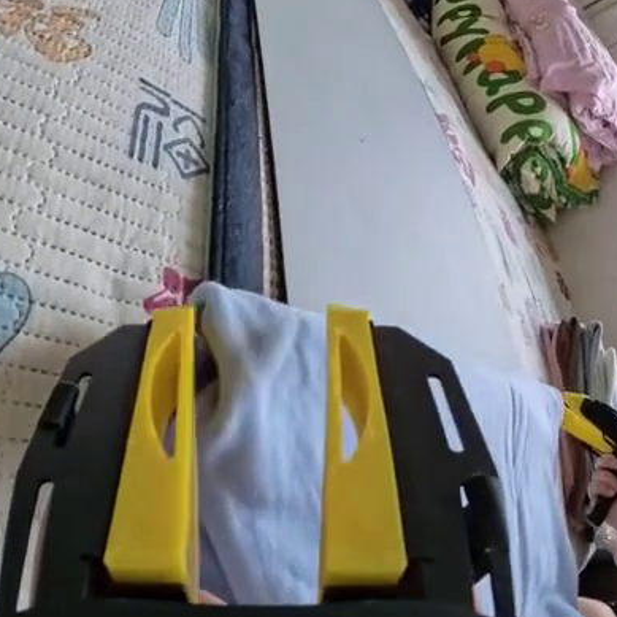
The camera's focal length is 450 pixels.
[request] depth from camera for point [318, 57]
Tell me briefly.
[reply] Approximately 54.6cm.
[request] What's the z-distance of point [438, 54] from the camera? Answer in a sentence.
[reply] I'd say 181.8cm.
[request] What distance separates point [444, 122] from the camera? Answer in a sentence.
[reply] I'd say 109.0cm.
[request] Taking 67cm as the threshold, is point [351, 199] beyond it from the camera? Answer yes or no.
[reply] no
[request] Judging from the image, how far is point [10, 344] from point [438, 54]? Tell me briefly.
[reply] ~215.4cm
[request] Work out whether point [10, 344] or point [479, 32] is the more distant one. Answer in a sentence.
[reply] Point [479, 32] is the farther one.
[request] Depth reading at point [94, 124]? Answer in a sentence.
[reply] It's roughly 25.1cm from the lens.
